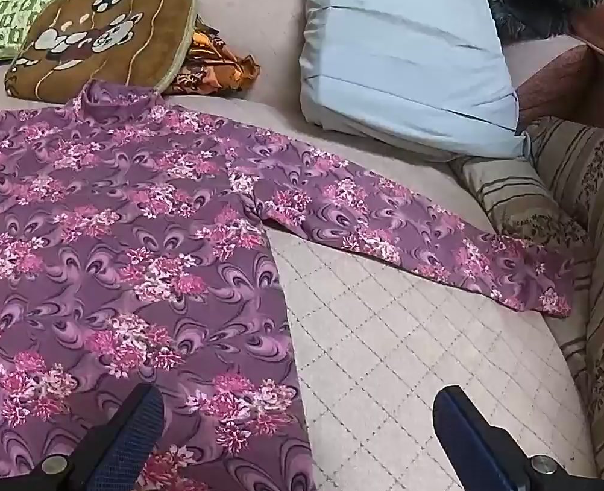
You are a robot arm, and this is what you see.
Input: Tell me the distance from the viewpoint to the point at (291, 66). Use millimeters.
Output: Looks like 589 mm.
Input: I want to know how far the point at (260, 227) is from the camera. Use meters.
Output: About 0.350 m from the camera.
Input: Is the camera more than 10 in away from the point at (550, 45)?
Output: yes
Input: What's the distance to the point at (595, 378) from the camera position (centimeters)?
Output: Roughly 27.8 cm.
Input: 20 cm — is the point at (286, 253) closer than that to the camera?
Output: no
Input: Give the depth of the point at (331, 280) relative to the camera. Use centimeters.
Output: Roughly 33.2 cm from the viewpoint.
